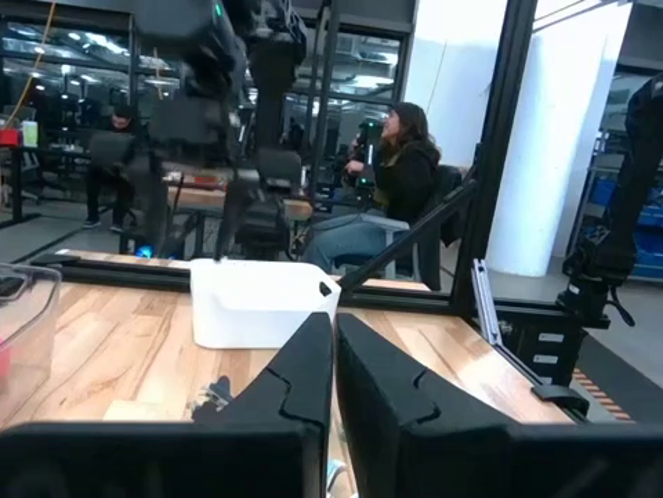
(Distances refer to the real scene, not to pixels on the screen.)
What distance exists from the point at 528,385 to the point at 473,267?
0.242 meters

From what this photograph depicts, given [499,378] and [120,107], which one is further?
[120,107]

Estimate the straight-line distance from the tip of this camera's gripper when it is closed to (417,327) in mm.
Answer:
646

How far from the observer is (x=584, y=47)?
4176 millimetres

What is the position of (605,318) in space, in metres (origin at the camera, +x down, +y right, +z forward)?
(0.129, 0.504, 0.866)

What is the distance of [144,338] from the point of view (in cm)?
55.0

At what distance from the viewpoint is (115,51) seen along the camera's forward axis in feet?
12.633

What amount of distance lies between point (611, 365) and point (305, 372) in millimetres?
3331

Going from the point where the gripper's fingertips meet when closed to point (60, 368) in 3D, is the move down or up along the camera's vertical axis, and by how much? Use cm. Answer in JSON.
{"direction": "down", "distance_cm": 10.8}

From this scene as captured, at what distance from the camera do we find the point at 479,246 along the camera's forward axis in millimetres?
788

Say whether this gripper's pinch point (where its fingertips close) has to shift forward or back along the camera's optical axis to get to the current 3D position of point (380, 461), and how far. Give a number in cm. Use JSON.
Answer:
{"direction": "back", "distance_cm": 4.0}

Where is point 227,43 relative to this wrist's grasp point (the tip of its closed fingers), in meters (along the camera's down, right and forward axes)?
(-0.188, -0.086, 0.249)

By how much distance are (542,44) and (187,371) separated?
4.701 metres

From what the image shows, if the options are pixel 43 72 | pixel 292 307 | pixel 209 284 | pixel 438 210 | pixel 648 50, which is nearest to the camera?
pixel 292 307

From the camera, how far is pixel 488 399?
539 millimetres

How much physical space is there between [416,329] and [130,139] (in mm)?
516

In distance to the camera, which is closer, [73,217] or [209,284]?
[209,284]

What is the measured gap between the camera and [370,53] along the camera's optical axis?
14.363ft

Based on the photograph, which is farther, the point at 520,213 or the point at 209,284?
the point at 520,213

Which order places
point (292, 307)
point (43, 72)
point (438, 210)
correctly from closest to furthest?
point (292, 307), point (438, 210), point (43, 72)

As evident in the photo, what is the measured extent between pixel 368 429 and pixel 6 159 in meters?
4.385

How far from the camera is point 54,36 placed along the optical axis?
3.787 metres

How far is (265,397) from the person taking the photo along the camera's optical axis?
0.064m

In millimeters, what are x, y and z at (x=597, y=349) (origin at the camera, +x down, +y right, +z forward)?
(667, 1756, 3105)

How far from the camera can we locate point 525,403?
0.542m

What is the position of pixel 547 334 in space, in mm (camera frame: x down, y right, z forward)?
(154, 389, 841)

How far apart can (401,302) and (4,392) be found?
23.57 inches
